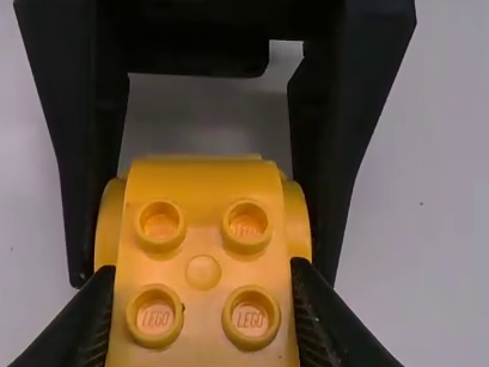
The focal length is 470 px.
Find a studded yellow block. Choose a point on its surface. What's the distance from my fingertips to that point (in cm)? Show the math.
Where the fingertips would meet: pixel (202, 289), depth ≈ 9.5 cm
Studded yellow block: pixel (199, 234), depth ≈ 8.7 cm
Forward = object depth - fingertip depth = 8.7 - 9.5 = -0.8 cm
Right of the fingertips ≈ -0.1 cm
Down from the fingertips ≈ -1.3 cm
Distance = √(forward² + right² + down²) = √((-0.8)² + (-0.1)² + (-1.3)²) = 1.5 cm
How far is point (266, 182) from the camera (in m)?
0.10
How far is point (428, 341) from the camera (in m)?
0.13
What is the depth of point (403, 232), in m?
0.15
